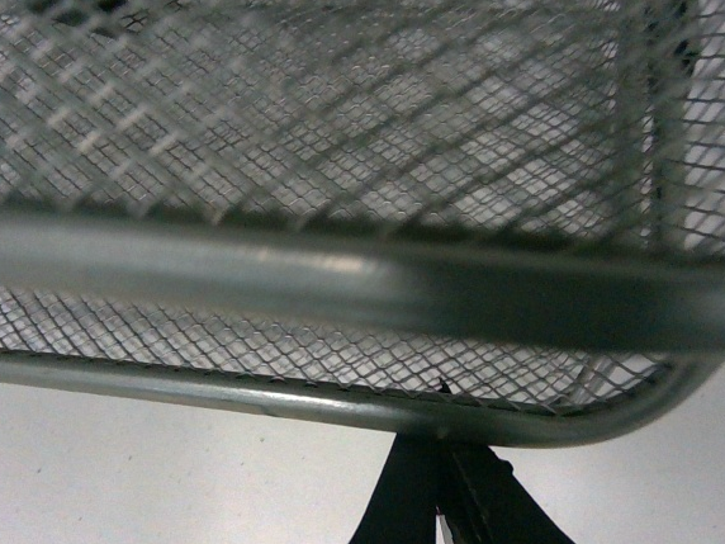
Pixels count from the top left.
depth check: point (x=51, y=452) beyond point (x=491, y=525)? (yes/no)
Yes.
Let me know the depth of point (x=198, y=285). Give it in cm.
8.1 centimetres.
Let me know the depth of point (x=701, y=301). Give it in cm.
7.1 centimetres.
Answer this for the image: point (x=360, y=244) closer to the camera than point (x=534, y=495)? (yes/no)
Yes.
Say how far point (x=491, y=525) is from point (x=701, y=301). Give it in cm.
4.4 centimetres.
